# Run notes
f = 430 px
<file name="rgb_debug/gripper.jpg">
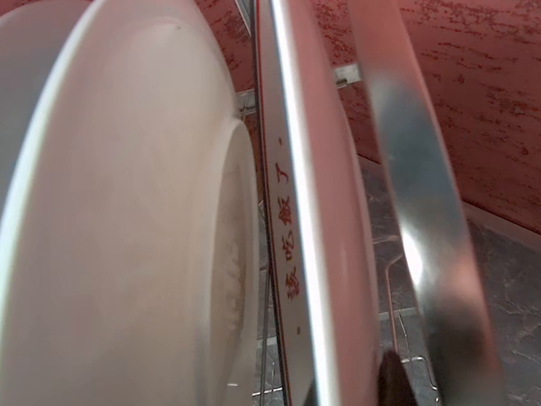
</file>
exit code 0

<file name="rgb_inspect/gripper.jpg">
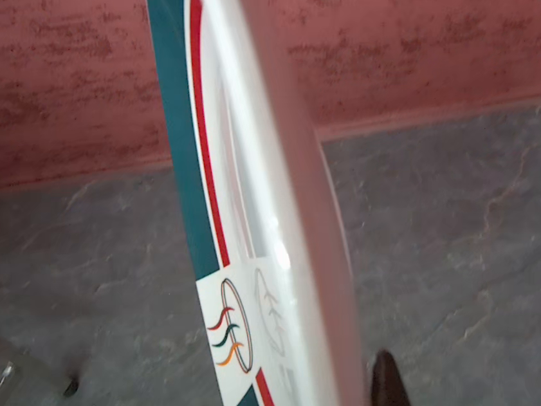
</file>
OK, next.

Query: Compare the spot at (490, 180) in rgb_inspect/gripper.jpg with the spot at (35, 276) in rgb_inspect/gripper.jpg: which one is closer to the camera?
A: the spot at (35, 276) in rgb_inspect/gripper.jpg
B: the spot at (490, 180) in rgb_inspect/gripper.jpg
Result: B
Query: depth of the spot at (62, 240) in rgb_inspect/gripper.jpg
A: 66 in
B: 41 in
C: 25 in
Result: C
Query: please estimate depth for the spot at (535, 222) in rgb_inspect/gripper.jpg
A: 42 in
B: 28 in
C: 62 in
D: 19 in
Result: D
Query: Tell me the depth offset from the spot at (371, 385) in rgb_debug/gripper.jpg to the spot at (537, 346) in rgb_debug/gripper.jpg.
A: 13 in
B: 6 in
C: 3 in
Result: A
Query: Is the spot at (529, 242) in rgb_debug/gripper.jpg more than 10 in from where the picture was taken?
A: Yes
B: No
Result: A
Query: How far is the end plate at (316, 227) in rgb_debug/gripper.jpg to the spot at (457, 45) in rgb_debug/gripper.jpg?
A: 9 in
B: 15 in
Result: B
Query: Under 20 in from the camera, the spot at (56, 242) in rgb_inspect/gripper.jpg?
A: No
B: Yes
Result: A
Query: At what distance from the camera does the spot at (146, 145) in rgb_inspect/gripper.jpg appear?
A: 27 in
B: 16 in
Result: A
